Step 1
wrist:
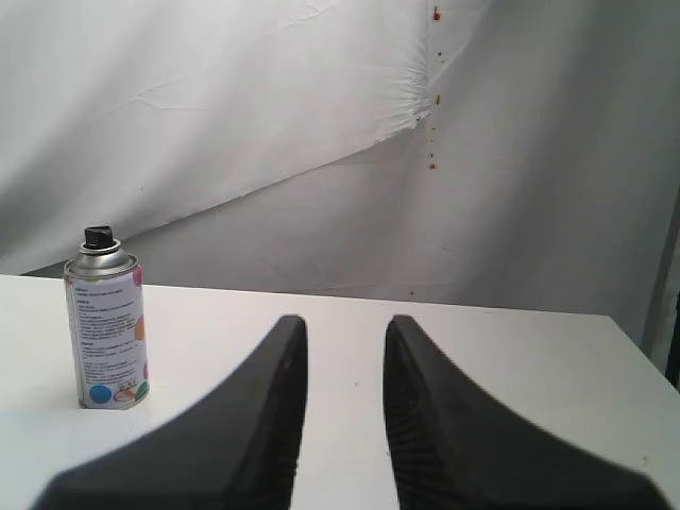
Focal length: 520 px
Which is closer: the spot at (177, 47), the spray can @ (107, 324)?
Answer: The closer one is the spray can @ (107, 324).
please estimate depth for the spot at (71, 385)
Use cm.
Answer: 50.7 centimeters or so.
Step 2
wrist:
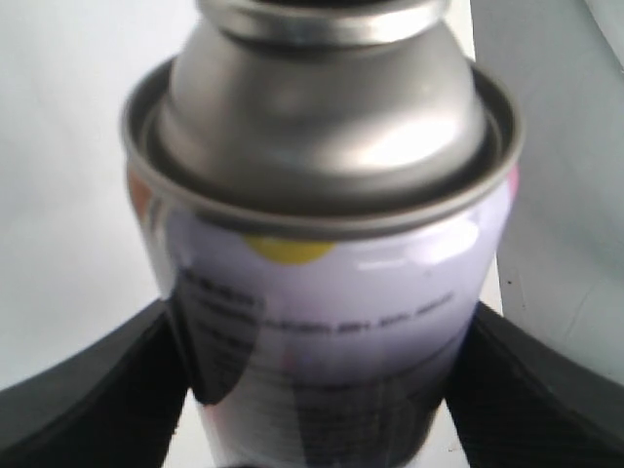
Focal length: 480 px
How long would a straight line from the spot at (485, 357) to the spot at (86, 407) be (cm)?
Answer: About 6.9 centimeters.
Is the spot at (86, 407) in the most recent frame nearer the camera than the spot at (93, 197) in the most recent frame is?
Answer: yes
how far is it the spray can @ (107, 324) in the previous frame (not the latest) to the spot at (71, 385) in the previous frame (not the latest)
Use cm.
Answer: They're about 11.1 centimeters apart.
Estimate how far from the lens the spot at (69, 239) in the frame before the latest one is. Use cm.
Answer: Around 98.2 centimeters.
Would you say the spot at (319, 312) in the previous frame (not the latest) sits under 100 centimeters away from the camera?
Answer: yes
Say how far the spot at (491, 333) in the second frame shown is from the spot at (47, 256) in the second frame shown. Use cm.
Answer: Estimated: 17.7 centimeters.
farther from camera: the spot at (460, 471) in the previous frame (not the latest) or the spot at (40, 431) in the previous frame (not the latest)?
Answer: The spot at (40, 431) in the previous frame (not the latest), by depth.
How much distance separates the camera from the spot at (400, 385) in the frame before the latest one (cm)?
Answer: 9.8 centimeters or so.
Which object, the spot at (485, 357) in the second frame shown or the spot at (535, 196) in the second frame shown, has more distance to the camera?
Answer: The spot at (535, 196) in the second frame shown sits farther back.
